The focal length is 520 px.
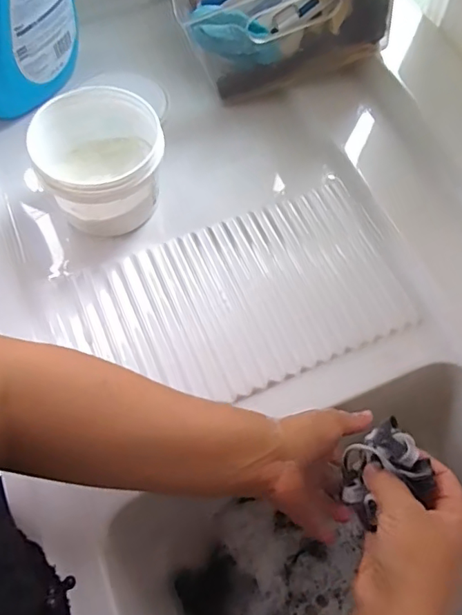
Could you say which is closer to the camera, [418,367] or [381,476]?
[381,476]

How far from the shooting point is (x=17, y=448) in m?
0.35

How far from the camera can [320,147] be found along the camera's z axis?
71.5 centimetres

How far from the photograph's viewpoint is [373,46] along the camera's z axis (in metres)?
0.60

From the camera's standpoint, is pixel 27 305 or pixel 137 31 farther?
pixel 137 31

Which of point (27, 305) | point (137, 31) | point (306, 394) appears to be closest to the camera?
point (306, 394)

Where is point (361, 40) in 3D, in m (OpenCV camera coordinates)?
(0.150, -0.310, 0.590)

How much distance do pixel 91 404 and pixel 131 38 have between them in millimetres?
560

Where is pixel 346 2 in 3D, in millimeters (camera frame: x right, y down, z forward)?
(123, -328, 543)

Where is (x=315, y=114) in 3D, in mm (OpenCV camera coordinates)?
(111, -255, 672)

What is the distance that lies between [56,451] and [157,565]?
26.1cm

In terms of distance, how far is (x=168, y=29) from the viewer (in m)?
0.69

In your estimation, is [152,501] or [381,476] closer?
[381,476]

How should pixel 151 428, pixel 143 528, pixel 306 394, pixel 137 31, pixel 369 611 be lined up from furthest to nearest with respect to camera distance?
pixel 137 31, pixel 143 528, pixel 306 394, pixel 151 428, pixel 369 611

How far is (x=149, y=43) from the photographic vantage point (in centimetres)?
69.2

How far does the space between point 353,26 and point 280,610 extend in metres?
0.63

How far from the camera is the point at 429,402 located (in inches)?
21.71

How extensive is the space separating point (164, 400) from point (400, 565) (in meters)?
0.18

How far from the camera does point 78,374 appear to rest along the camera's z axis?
0.36 metres

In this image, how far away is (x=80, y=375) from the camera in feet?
1.18

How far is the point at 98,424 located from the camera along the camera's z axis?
0.36 metres

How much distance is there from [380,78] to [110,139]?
34.0 centimetres

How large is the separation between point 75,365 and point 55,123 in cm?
29.3
